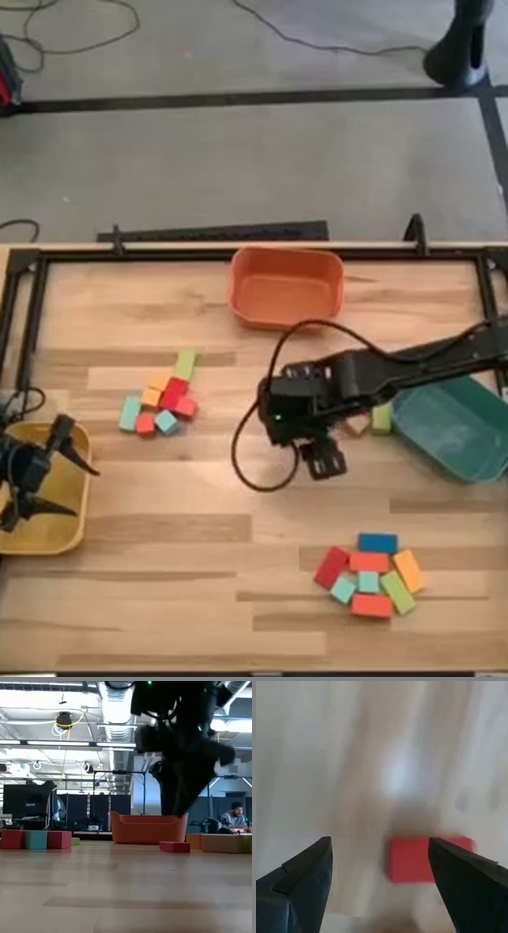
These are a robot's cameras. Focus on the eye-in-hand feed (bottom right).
pixel (257, 804) depth from viewpoint	15.0 cm
pixel (358, 712) depth from viewpoint	15.7 cm
the single red block seen at (409, 860) depth from viewpoint	16.8 cm
